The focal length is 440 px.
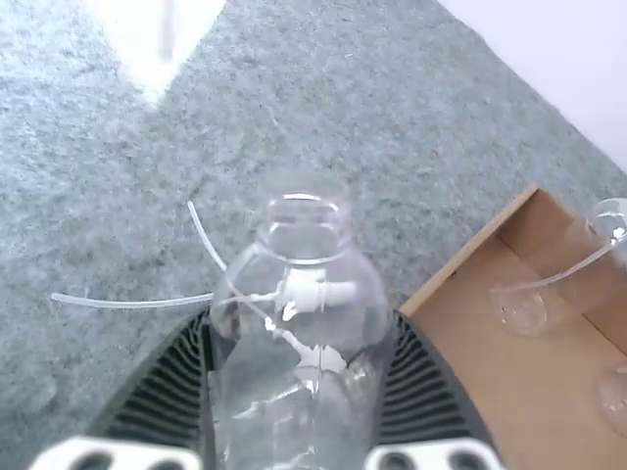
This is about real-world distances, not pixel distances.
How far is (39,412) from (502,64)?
43.3cm

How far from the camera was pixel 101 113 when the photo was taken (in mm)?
264

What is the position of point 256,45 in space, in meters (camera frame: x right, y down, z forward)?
(-0.051, -0.144, 0.334)

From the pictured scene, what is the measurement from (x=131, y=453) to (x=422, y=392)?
0.180 feet

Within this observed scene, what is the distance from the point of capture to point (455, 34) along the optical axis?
1.373 feet

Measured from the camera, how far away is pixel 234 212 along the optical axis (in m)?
0.252

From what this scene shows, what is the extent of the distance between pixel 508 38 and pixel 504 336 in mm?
291

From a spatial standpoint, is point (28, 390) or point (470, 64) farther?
point (470, 64)

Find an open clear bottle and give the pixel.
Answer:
(298, 236)

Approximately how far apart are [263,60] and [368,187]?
0.423ft

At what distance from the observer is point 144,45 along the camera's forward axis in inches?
11.91

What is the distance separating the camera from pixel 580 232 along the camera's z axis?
0.212 meters

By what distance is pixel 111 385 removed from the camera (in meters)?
0.191

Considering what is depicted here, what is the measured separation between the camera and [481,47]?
1.376 feet

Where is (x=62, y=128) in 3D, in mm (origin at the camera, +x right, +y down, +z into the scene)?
(-148, -61, 252)

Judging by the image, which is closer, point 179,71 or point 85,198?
point 85,198

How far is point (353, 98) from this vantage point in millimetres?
332

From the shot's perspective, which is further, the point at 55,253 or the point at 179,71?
the point at 179,71
